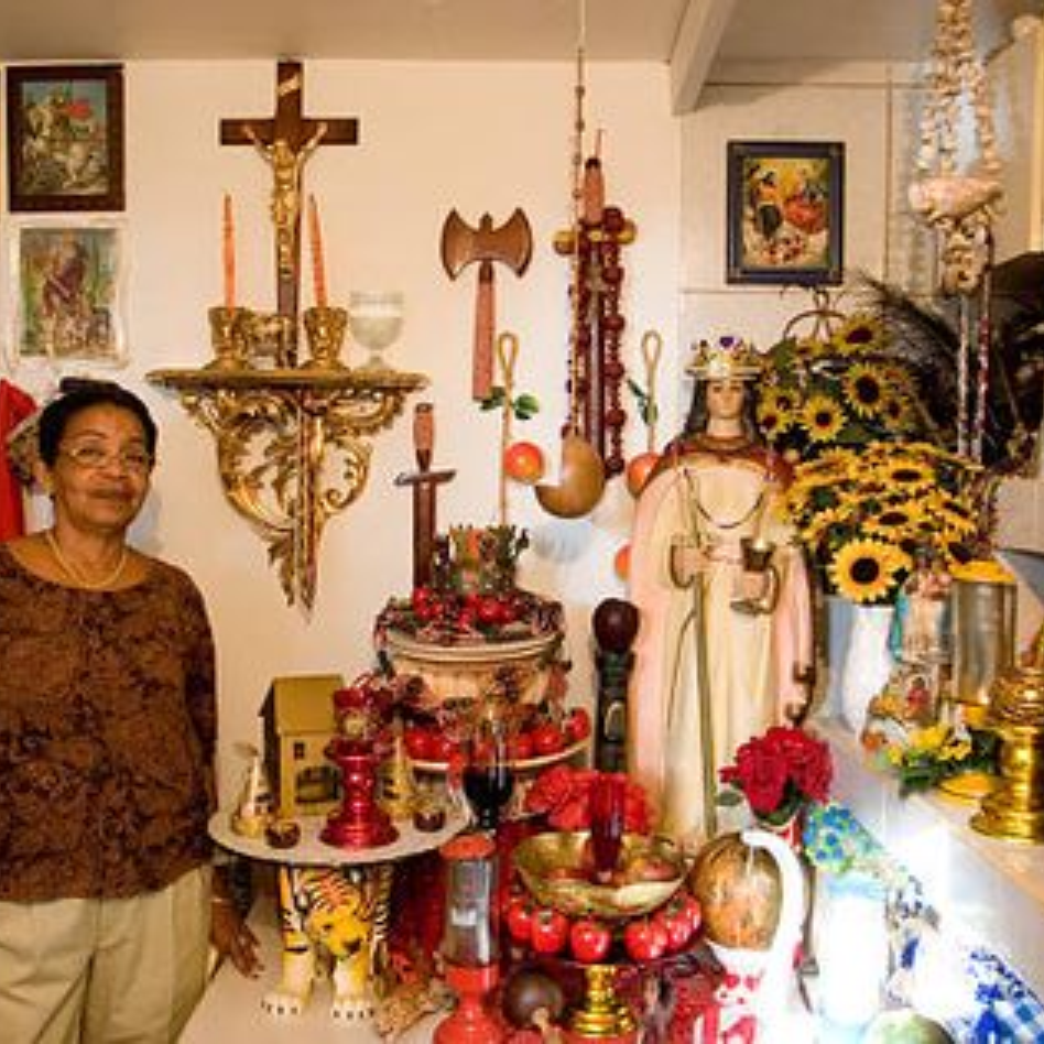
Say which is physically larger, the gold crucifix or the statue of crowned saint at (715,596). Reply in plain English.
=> The statue of crowned saint, by longest dimension.
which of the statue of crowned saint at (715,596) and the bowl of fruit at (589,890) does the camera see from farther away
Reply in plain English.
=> The farther one is the statue of crowned saint.
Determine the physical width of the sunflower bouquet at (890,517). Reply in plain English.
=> I'd put it at 29cm.
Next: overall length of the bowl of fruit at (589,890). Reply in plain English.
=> Somewhere around 24cm.
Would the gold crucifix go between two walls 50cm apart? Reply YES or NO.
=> YES
